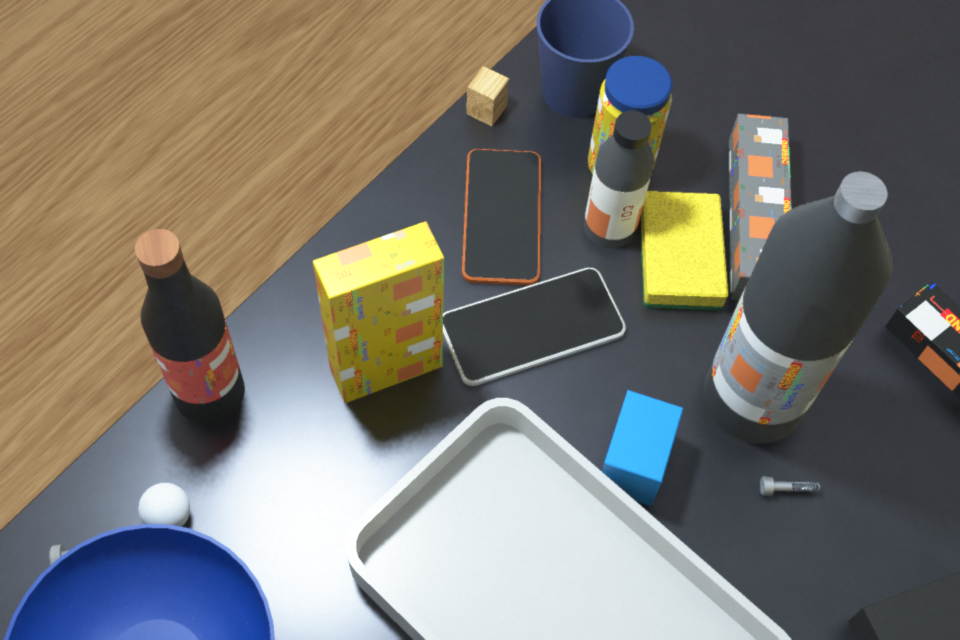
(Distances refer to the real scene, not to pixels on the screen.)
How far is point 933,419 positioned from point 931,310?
9.4 centimetres

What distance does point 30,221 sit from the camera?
81.97 inches

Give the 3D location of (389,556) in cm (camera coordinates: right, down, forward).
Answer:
(-7.2, 18.8, 99.2)

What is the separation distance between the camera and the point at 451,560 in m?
0.992

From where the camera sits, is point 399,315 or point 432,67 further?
point 432,67

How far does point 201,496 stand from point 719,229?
50.9 centimetres

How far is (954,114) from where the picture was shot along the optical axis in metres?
1.230

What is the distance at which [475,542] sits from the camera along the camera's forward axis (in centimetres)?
100.0

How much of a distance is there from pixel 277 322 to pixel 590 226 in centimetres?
29.4

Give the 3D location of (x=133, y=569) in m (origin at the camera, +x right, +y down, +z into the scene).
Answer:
(-0.267, 0.192, 0.960)

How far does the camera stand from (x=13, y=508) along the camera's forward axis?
6.044ft

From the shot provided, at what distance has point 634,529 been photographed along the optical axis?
3.295 feet

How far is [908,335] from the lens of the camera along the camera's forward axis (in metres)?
1.090

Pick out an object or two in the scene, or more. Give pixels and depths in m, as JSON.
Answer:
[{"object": "ball", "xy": [164, 505], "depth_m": 0.968}, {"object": "phone", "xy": [531, 326], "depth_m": 1.090}]

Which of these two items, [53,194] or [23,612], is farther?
[53,194]

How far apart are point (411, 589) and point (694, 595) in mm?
224

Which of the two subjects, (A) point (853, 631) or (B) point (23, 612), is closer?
(B) point (23, 612)

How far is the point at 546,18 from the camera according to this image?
1.163 metres
